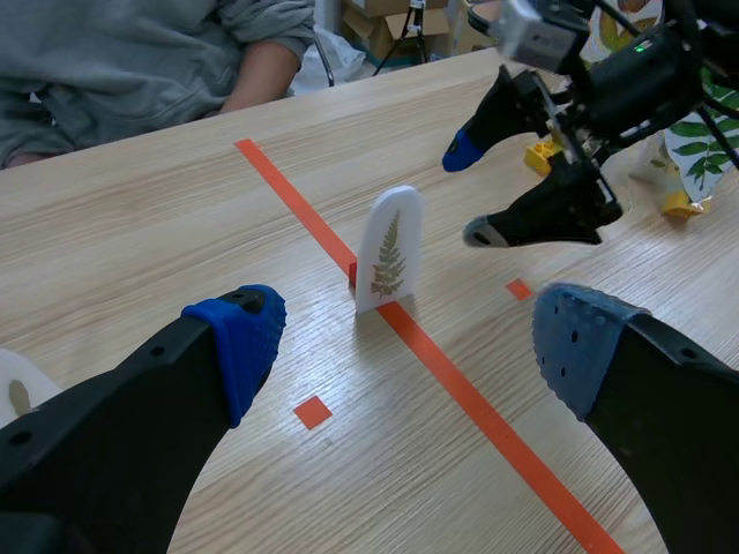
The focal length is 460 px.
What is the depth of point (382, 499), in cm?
28.8
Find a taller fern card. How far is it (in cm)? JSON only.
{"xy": [388, 260], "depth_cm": 34.0}
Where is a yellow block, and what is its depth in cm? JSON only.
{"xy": [676, 204], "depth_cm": 49.1}
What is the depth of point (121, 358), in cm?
33.1
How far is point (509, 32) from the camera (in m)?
0.236
